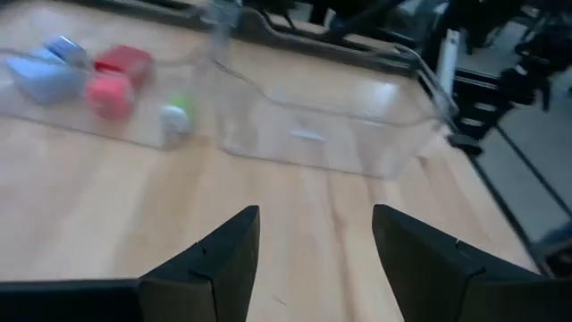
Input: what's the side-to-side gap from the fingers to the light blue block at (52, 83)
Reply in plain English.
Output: In the left-right direction, the light blue block at (52, 83) is displaced from the claw by 260 mm to the left.
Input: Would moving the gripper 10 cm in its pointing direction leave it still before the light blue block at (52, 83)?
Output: Yes
